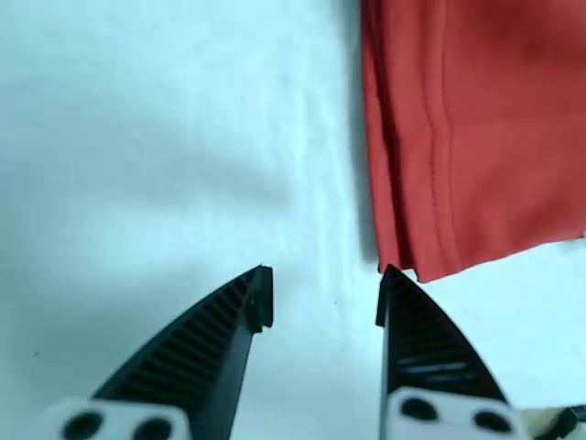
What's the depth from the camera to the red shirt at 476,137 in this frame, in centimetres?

16.0 centimetres.

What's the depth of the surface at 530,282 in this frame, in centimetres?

18.3 centimetres.

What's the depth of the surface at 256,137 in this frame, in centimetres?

14.0 centimetres.

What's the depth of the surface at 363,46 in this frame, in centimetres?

13.0 centimetres.

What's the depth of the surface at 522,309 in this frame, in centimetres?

19.1 centimetres.

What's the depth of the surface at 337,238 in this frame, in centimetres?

16.5 centimetres.

